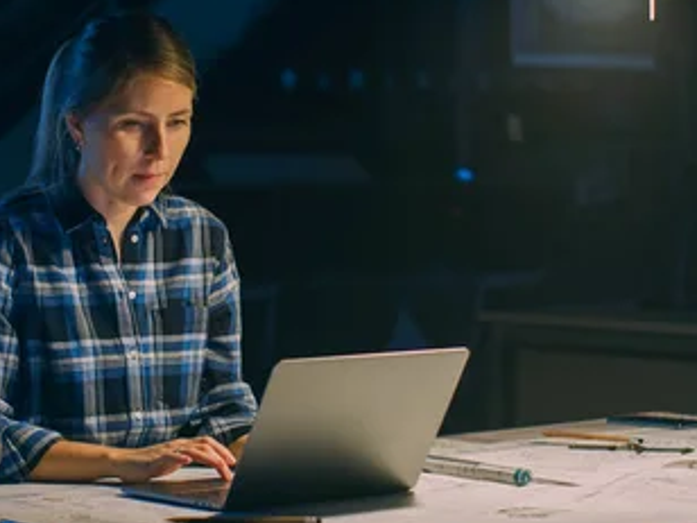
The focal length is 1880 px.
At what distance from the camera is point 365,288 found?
19.1ft

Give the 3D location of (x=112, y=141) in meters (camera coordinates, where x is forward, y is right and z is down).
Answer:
(2.44, -0.31, -0.16)

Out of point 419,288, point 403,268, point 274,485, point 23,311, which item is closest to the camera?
point 274,485

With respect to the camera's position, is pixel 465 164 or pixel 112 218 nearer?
pixel 112 218

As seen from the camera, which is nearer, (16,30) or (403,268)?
(16,30)

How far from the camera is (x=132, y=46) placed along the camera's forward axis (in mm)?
2457

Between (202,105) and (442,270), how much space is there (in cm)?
104

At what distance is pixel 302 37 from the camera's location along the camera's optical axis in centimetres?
684

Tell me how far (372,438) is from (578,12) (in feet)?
17.3

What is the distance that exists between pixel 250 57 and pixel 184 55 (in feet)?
13.9

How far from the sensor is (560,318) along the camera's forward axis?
464 cm

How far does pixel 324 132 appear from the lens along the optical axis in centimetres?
674

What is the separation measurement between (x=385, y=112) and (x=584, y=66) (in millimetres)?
877

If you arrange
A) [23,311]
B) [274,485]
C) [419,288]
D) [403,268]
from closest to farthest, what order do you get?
1. [274,485]
2. [23,311]
3. [419,288]
4. [403,268]

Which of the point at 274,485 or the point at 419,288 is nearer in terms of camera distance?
the point at 274,485

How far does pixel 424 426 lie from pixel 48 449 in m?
0.49

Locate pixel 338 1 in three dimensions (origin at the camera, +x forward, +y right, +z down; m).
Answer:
(6.97, -0.04, -0.97)

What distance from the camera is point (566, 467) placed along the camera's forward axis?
2446 mm

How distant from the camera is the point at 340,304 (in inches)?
227

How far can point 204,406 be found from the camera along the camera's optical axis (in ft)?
8.70

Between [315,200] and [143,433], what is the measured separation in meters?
3.92

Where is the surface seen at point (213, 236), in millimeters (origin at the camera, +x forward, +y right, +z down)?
(2703, -193, -36)

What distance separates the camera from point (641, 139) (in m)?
7.37
